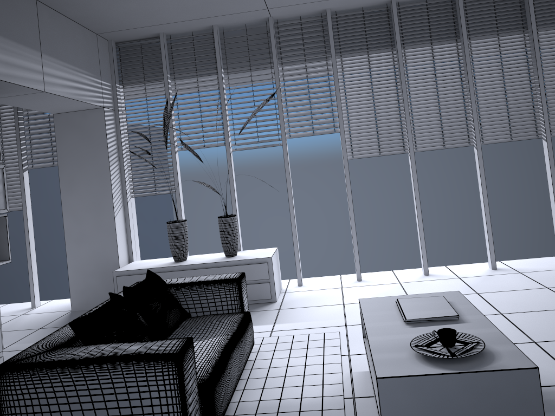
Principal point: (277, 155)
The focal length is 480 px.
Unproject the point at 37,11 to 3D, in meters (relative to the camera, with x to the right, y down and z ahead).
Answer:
(-2.14, -1.28, 4.25)

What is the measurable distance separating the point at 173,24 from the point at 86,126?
4.92 ft

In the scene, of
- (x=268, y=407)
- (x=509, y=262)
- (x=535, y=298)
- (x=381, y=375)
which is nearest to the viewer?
(x=381, y=375)

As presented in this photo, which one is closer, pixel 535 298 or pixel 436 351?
pixel 436 351

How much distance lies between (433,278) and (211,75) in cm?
334

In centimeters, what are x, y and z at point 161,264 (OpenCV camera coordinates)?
(-123, 116, 507)

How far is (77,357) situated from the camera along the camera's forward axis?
7.11 ft

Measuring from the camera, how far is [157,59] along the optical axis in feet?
19.4

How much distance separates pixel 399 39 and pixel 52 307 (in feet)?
16.6

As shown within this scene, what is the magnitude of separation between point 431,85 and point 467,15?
858 millimetres

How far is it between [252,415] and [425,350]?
1037mm

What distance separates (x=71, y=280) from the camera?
17.5ft

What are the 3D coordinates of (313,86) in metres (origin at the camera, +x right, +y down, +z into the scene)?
(0.41, -0.78, 5.48)

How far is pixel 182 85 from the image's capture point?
6.26 metres

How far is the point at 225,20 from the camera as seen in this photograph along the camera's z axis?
5.40m

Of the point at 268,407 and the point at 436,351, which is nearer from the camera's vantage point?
the point at 436,351

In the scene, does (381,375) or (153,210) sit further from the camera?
(153,210)

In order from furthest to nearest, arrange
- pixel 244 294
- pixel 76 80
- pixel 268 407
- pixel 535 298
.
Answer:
pixel 76 80 → pixel 535 298 → pixel 244 294 → pixel 268 407

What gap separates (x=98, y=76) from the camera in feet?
17.4

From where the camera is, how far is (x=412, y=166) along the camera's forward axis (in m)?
5.22

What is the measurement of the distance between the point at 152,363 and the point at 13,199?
183 inches

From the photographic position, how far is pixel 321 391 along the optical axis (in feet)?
9.03

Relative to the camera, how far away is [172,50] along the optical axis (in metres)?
5.66
